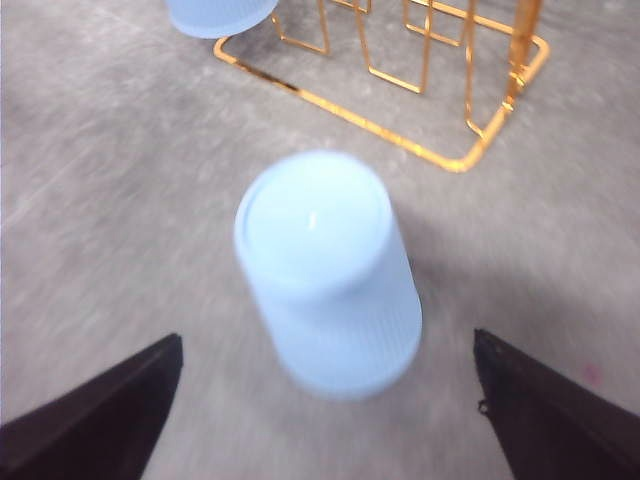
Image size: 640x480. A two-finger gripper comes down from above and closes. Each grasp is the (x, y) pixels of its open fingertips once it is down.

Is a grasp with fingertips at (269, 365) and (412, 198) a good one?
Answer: Yes

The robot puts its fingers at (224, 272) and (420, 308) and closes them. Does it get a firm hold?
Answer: Yes

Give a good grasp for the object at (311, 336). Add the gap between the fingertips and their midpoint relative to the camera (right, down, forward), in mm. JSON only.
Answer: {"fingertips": [[233, 307], [425, 246]], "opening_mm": 79, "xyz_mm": [0, 15, 177]}

